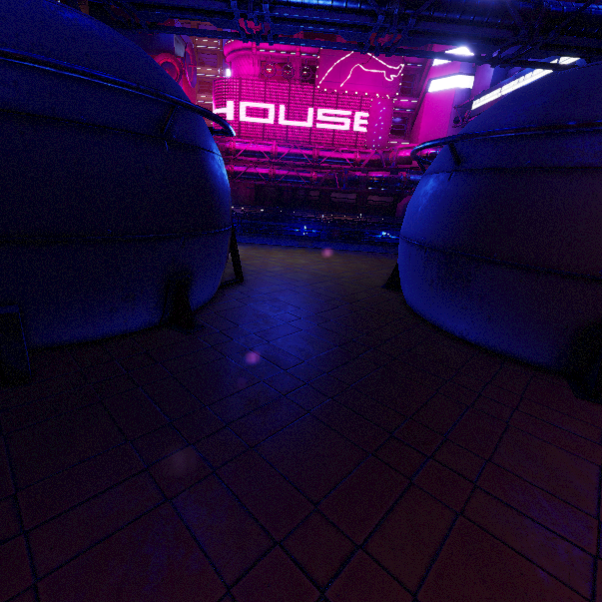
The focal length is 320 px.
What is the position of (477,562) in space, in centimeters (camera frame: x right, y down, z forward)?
(133, 196, 245)

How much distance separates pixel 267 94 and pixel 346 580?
43908 mm

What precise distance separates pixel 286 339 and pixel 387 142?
4040 cm

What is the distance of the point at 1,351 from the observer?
12.6 ft

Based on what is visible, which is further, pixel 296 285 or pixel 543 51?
pixel 543 51

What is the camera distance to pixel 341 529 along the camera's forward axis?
259 centimetres

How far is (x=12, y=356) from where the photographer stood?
12.8 feet

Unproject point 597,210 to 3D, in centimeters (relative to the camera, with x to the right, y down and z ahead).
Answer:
(418, -129, 457)

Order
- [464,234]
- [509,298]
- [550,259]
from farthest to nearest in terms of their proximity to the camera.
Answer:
[464,234]
[509,298]
[550,259]

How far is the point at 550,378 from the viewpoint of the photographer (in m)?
5.28

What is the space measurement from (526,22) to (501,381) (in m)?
13.6

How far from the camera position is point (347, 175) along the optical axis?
112ft

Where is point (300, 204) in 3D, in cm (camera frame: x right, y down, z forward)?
(-16, -1317, 4320)

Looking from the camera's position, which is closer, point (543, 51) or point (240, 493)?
point (240, 493)

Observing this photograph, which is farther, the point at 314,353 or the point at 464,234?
the point at 464,234

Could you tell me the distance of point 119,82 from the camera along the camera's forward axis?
13.3 feet

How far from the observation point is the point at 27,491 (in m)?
2.64

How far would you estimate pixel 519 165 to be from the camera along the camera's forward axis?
17.4ft

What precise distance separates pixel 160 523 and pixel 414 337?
5.25 m

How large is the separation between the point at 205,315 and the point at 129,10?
42.6 feet

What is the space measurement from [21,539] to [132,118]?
16.8 feet

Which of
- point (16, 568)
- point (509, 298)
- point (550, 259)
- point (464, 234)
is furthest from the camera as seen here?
point (464, 234)

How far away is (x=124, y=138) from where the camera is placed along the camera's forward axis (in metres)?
4.57
